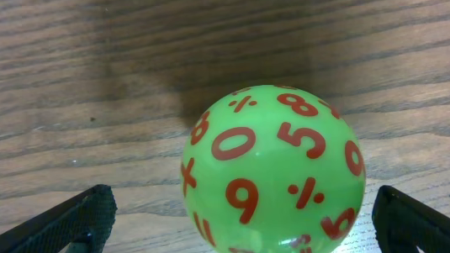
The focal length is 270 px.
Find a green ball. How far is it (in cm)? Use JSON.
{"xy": [273, 173], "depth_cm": 7.2}
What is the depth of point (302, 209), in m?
0.072
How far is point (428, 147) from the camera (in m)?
0.137
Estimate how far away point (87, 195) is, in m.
0.084
